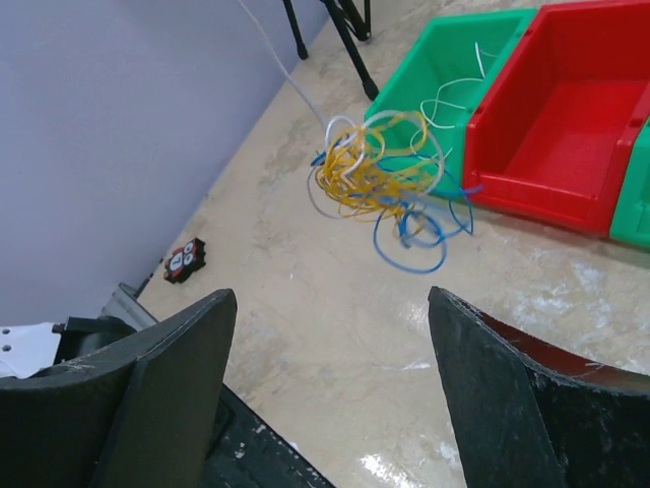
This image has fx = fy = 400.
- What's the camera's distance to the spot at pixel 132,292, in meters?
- 0.674 meters
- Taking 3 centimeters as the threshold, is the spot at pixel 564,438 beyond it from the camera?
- yes
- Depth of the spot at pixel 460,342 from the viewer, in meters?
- 0.111 meters
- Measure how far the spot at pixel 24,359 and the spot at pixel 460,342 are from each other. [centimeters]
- 38.8 centimeters
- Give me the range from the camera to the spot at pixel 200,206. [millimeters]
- 681 millimeters
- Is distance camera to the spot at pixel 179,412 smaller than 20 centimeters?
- yes
